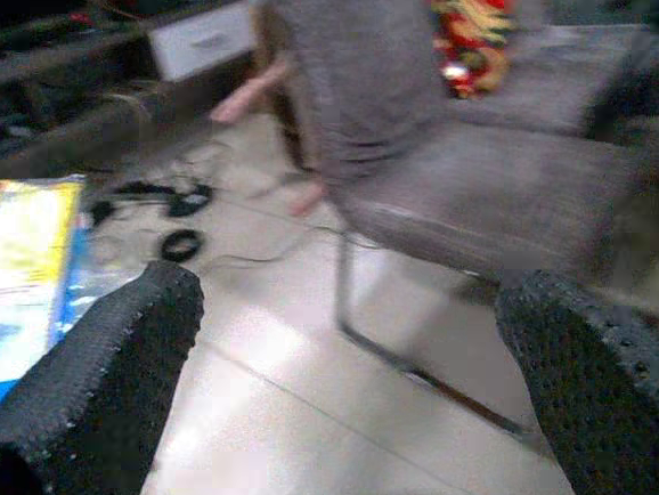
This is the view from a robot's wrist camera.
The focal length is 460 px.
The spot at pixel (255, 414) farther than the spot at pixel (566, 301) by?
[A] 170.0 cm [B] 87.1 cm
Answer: B
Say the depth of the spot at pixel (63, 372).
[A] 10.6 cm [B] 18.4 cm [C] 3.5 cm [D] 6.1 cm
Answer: D
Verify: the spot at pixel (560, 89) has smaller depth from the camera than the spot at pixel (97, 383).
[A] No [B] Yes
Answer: A
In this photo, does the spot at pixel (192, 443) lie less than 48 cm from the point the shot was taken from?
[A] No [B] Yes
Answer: A
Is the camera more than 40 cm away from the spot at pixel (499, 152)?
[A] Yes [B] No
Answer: A
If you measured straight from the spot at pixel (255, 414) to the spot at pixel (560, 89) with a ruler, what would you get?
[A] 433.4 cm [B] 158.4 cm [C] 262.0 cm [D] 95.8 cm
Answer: D
